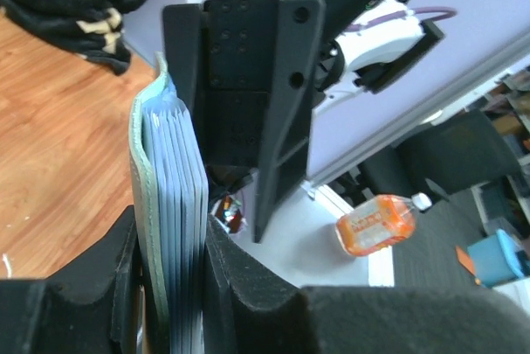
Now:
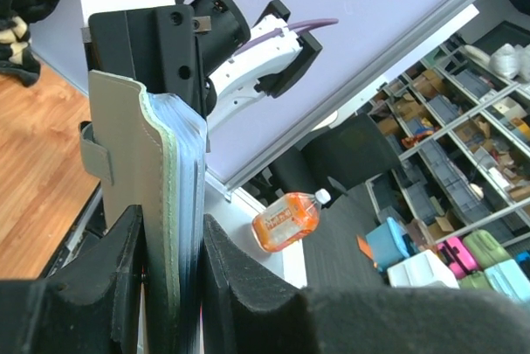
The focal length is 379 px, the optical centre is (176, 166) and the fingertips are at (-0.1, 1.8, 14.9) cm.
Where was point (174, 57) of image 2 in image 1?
[288, 60]
